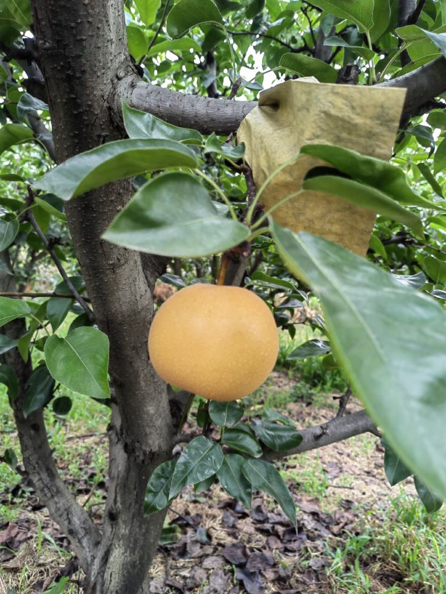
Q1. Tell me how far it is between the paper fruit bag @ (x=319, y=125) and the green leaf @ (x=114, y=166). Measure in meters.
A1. Just about 0.146 m.

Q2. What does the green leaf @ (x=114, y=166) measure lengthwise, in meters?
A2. Around 0.101 m long.

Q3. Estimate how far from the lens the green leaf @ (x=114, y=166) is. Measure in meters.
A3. About 0.320 m from the camera.

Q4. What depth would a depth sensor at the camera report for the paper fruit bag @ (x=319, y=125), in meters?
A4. Estimated at 0.363 m.

